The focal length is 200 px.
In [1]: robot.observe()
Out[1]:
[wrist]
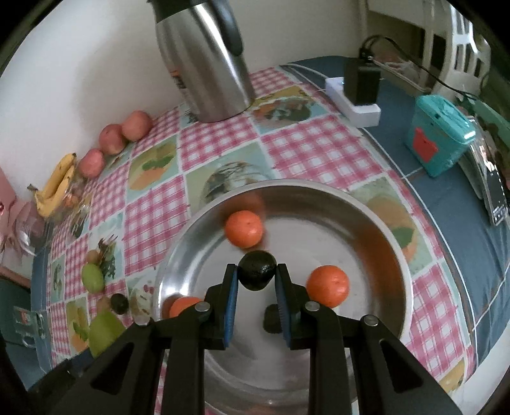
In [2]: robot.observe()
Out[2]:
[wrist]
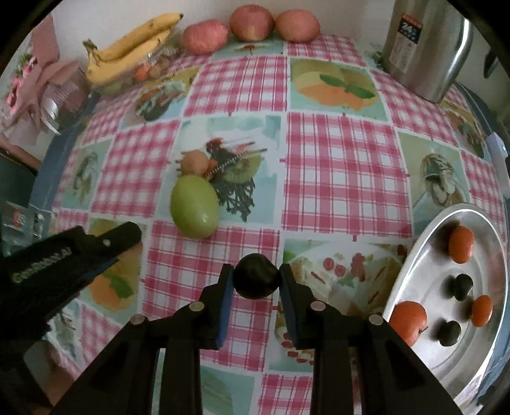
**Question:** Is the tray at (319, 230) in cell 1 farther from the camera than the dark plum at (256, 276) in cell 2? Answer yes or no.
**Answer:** Yes

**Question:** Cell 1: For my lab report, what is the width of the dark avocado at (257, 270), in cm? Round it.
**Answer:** 2 cm

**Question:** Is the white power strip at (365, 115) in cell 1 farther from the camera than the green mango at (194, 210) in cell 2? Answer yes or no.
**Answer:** Yes

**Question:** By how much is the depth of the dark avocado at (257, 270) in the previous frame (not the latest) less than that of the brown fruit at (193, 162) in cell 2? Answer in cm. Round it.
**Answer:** 5 cm

